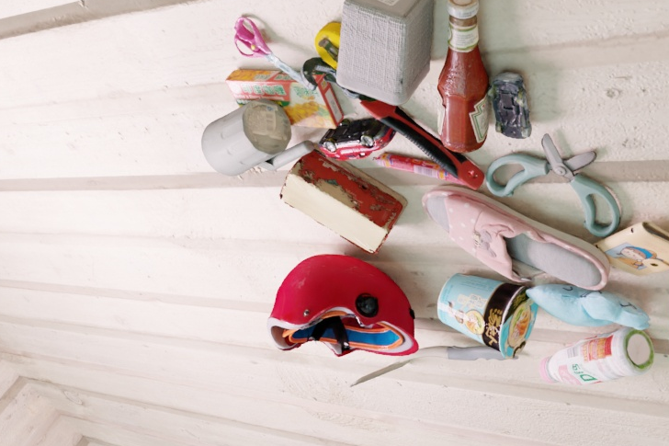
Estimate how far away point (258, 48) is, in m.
1.085
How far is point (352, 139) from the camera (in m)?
1.096
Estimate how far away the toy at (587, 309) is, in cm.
115.4
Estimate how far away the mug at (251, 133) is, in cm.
115.7
